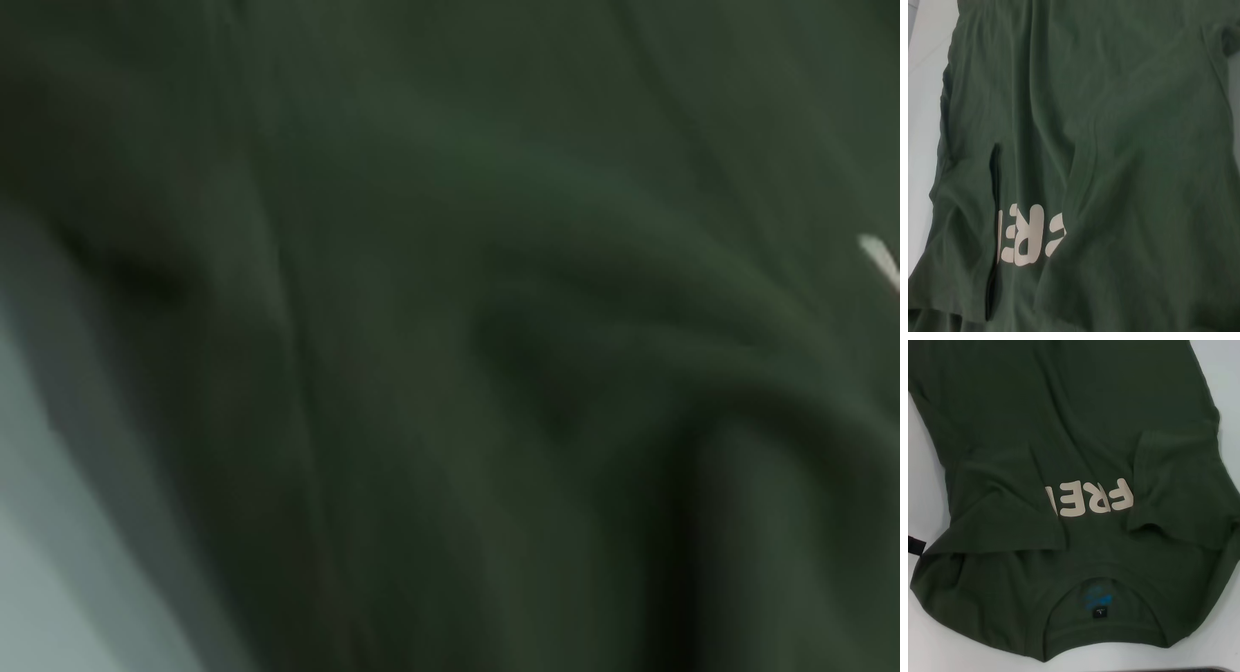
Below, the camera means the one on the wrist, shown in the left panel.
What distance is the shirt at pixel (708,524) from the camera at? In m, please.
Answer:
Approx. 0.241 metres
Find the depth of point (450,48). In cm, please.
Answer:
Approx. 24.6 centimetres
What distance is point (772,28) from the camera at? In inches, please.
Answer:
Approx. 12.2 inches
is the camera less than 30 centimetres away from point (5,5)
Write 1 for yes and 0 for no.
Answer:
1
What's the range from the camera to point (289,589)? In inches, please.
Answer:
Approx. 8.4 inches
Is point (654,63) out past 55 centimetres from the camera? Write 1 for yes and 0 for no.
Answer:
0
